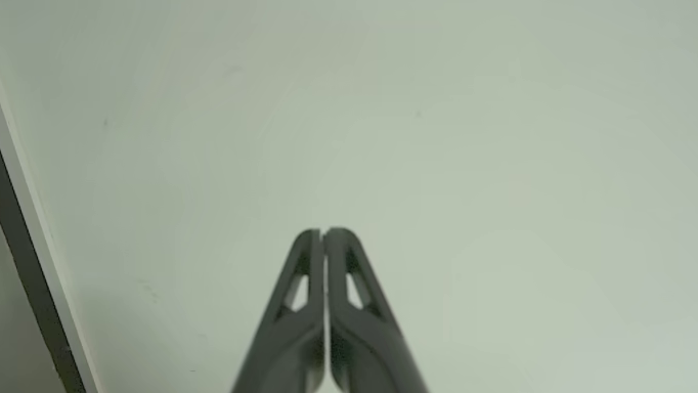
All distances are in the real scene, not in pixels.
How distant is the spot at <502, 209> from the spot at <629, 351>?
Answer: Roughly 0.395 meters
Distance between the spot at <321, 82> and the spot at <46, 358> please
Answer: Roughly 0.705 meters
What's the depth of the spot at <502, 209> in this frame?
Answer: Roughly 0.739 meters
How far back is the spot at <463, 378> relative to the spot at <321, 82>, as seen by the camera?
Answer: Roughly 0.278 meters
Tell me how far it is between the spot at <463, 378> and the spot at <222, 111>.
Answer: Roughly 0.636 meters
